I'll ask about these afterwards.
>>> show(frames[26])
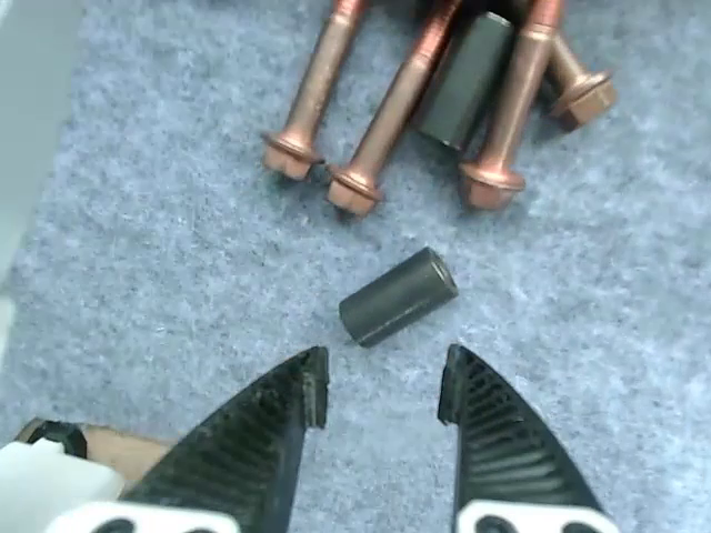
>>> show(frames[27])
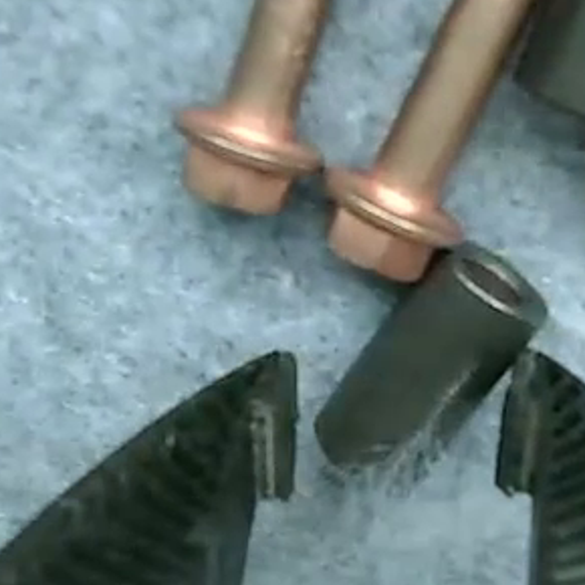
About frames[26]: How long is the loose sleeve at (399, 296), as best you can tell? It comes to about 3.6 centimetres.
